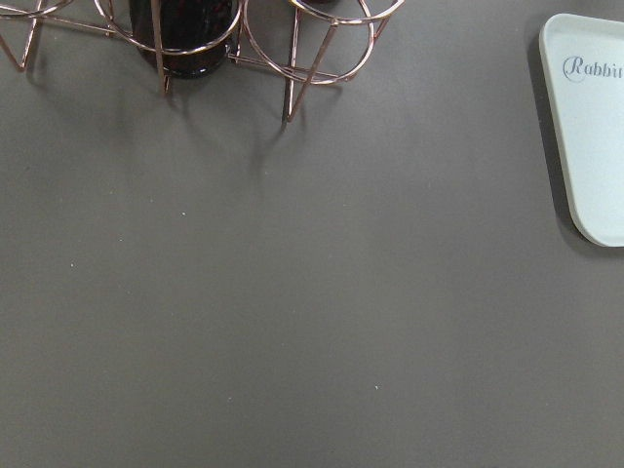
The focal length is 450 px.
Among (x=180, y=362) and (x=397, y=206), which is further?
(x=397, y=206)

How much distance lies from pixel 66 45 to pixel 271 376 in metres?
0.26

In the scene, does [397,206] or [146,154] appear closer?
[146,154]

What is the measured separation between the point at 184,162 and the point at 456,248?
0.702 feet

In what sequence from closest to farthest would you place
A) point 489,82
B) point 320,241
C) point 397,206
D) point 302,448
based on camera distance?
point 302,448
point 320,241
point 397,206
point 489,82

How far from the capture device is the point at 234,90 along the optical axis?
13.08 inches

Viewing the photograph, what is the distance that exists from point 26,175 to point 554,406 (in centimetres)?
40.9

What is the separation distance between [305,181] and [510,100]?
20.8 centimetres

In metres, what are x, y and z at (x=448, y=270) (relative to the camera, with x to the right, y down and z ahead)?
(0.105, 0.026, 0.350)

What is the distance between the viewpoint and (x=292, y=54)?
34.9 cm

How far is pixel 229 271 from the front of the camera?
0.30 metres

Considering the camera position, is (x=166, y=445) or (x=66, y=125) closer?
(x=166, y=445)

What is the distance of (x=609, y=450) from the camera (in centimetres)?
35.6

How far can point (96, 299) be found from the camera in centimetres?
28.0

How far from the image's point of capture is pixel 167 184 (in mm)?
306

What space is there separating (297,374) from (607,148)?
35.1 centimetres

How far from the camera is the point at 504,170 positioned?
0.38m

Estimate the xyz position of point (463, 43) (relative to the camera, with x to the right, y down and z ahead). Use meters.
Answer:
(0.133, -0.170, 0.399)

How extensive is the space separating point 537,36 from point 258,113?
0.28 metres

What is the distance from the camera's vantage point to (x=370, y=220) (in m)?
0.34

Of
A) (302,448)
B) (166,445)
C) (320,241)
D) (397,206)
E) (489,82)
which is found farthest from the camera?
(489,82)

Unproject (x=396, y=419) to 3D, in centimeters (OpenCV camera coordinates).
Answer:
(5.8, 12.7, 31.5)

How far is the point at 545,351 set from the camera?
0.36 meters
